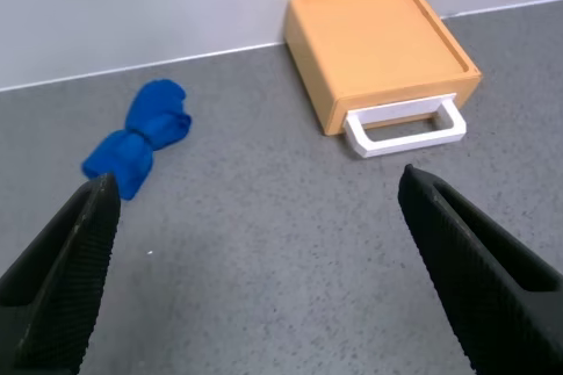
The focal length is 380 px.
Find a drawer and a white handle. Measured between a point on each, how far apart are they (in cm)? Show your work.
Drawer: pixel (380, 55), depth ≈ 50.0 cm
White handle: pixel (361, 116), depth ≈ 48.6 cm
Difference across the image ≈ 9.1 cm
Depth difference = 50.0 − 48.6 = 1.4 cm
Straight-line distance = √(difference across the image² + depth difference²) = √(9.1² + 1.4²) = 9.2 cm
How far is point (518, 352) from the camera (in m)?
0.072
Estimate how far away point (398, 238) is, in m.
0.445
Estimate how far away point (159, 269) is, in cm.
43.4
